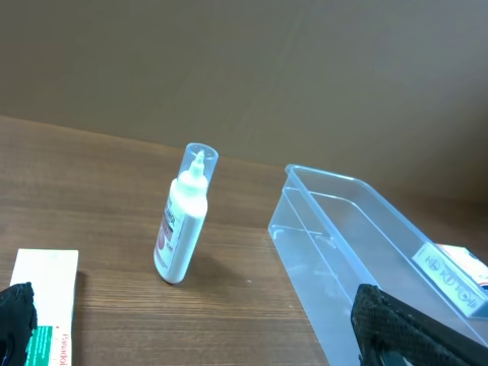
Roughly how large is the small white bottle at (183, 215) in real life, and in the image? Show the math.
True span: about 14.0 cm
Edge pixels: (167, 281), (202, 144)
Span in pixels = sqrt((202 - 167)^2 + (281 - 144)^2) = 141 px
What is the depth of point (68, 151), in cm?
50.4
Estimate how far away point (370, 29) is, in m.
0.555
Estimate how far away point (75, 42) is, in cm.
50.1
